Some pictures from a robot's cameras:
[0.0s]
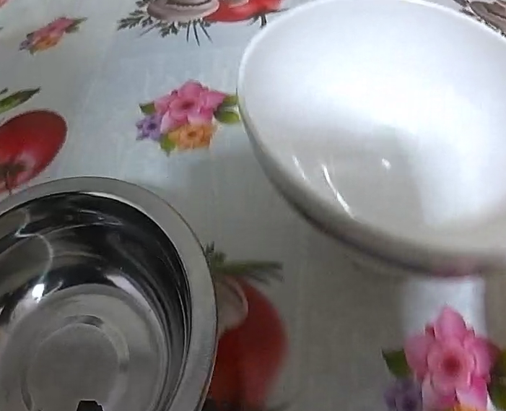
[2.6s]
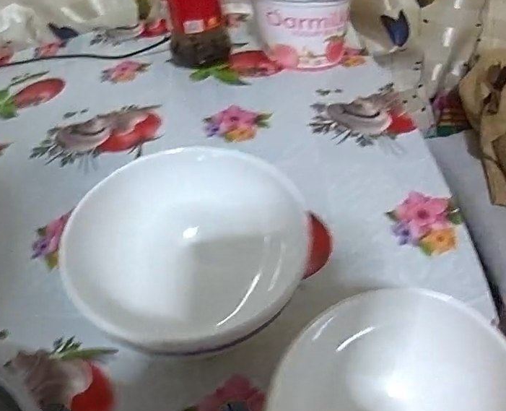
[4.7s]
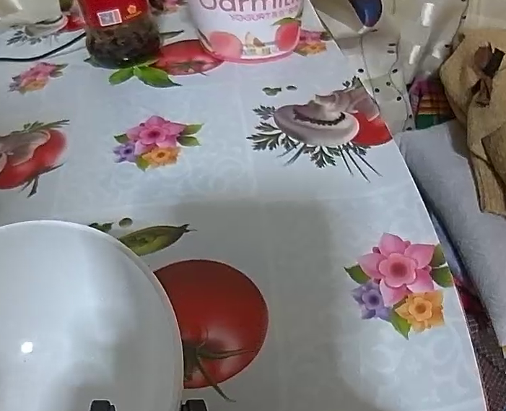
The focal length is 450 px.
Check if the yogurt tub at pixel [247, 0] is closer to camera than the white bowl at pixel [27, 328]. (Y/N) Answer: N
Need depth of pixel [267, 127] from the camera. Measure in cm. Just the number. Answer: 29.0
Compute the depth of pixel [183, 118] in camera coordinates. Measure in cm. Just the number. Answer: 30.1
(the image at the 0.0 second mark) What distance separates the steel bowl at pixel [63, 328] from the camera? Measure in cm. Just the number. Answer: 15.5
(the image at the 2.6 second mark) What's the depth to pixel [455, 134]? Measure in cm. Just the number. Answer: 59.9
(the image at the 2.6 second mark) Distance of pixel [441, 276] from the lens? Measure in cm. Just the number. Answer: 25.3
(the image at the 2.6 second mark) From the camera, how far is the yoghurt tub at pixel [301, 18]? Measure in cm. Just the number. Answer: 39.7
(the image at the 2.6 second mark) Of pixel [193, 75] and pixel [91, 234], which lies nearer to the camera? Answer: pixel [91, 234]
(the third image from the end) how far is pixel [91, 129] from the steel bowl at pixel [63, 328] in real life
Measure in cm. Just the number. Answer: 12.0
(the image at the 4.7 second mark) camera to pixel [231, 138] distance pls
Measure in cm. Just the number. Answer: 28.3
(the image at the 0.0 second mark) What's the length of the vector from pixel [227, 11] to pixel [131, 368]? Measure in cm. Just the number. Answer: 24.6
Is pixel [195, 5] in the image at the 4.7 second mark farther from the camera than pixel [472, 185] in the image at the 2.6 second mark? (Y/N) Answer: N
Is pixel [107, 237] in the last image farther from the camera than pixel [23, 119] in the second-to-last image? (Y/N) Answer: N
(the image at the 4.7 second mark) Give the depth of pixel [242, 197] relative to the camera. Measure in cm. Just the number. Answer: 24.6
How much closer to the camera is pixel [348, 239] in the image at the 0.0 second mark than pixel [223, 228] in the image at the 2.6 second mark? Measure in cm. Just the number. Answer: 11.0
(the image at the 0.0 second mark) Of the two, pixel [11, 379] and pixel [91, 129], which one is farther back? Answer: pixel [91, 129]
